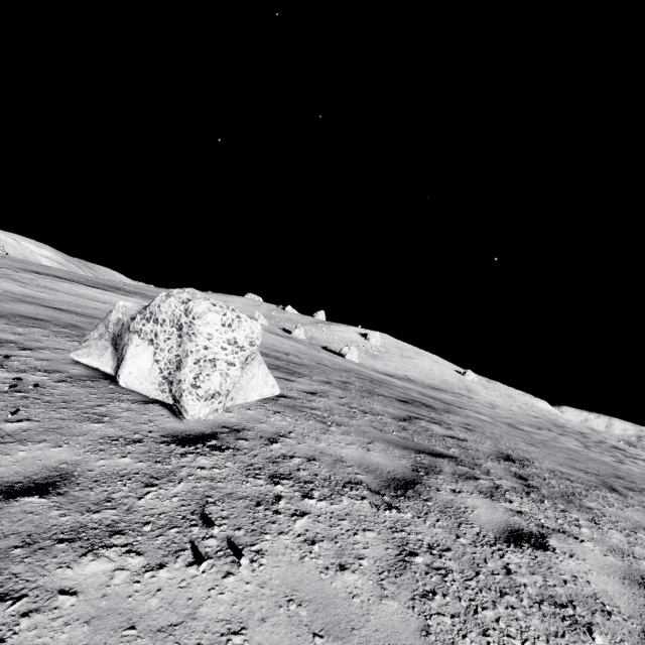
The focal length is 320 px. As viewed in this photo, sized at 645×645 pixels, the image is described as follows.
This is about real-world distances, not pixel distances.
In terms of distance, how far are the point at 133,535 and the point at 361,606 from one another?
136 cm

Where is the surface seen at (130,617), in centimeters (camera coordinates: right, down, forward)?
(-85, 131, 143)

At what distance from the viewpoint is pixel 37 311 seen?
26.3ft

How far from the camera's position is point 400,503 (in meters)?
3.05

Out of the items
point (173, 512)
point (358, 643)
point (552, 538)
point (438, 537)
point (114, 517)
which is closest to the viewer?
point (358, 643)

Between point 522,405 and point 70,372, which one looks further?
point 522,405

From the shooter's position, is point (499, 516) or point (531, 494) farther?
point (531, 494)

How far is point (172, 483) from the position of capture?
247 centimetres

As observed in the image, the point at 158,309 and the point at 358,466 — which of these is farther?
the point at 358,466

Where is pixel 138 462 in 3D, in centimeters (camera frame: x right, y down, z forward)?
(-150, 114, 264)

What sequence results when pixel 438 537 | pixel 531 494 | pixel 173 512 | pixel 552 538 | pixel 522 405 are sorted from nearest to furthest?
1. pixel 173 512
2. pixel 438 537
3. pixel 552 538
4. pixel 531 494
5. pixel 522 405

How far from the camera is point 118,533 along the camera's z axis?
1.87 metres

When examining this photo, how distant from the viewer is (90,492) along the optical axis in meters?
2.15

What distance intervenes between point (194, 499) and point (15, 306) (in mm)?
8851

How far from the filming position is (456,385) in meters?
61.1

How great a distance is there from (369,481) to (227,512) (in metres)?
1.60

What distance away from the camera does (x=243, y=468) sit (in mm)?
2965

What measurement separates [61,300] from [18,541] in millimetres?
13186

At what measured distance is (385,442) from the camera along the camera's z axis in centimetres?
476

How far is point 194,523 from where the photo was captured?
2104mm

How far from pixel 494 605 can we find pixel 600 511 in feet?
11.4

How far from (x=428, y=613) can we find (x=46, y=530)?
220cm

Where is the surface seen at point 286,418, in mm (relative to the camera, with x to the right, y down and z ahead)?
(-517, 1391, 4660)
